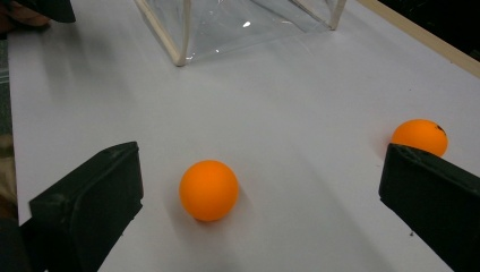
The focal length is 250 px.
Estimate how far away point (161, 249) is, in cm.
15.8
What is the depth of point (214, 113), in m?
0.233
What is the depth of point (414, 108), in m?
0.268
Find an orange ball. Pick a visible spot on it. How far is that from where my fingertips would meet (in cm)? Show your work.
Where the fingertips would meet: at (258, 154), depth ≈ 11.2 cm
Orange ball: at (208, 184), depth ≈ 15.1 cm
Forward = object depth - fingertip depth = 15.1 - 11.2 = 3.9 cm
Right of the fingertips ≈ -2.8 cm
Down from the fingertips ≈ 2.1 cm
Distance = √(forward² + right² + down²) = √(3.9² + (-2.8)² + 2.1²) = 5.2 cm
